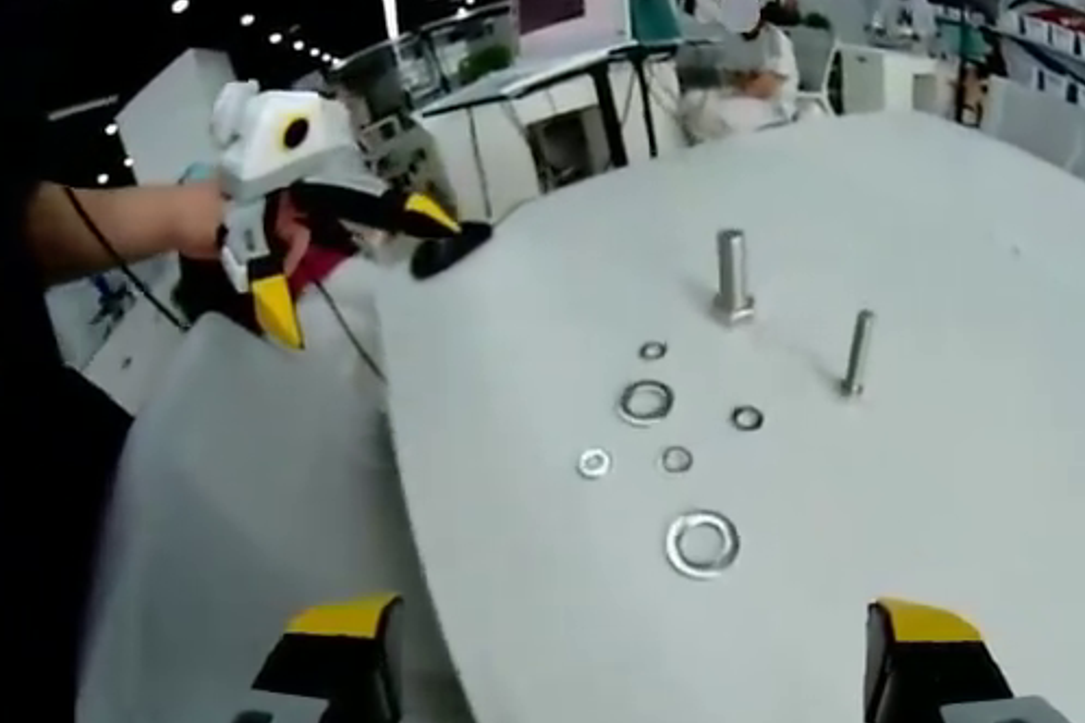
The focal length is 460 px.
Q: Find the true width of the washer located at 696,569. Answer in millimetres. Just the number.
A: 35
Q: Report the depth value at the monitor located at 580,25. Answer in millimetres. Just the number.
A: 584
